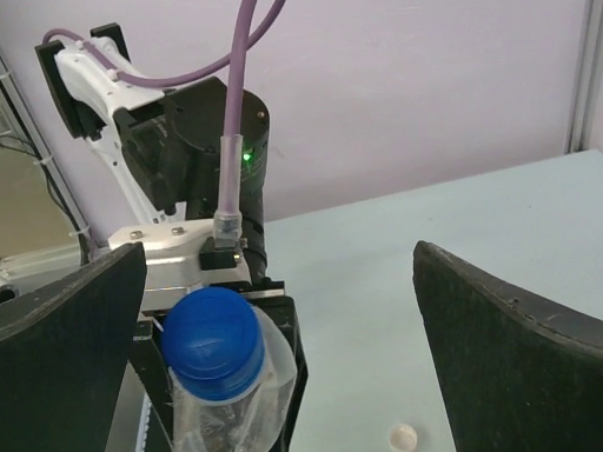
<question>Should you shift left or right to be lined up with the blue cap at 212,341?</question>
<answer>Left.</answer>
